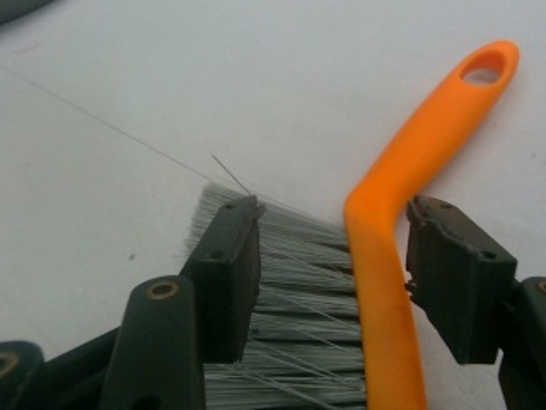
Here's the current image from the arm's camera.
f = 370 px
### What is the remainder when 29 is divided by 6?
The remainder is 5.

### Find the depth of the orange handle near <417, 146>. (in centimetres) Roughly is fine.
I'd say 14 centimeters.

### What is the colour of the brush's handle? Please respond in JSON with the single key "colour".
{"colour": "orange"}

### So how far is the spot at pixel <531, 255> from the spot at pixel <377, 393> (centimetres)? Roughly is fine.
Straight line: 8 centimeters.

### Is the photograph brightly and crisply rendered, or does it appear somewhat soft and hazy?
The photograph appears somewhat soft and hazy.

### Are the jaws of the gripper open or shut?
The jaws of the gripper are open.

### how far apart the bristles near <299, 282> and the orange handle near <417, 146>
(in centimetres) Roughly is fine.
My estimate is 7 centimeters.

